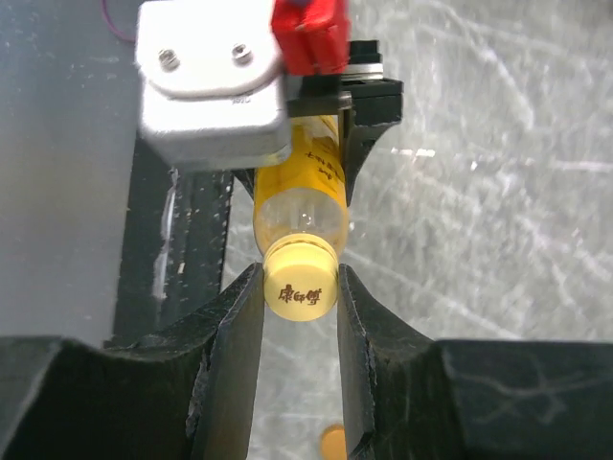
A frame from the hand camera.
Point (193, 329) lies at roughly 86 millimeters from the camera.
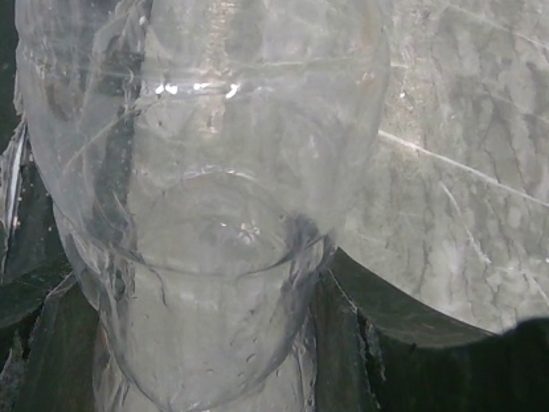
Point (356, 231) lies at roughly 277 millimeters from the camera.
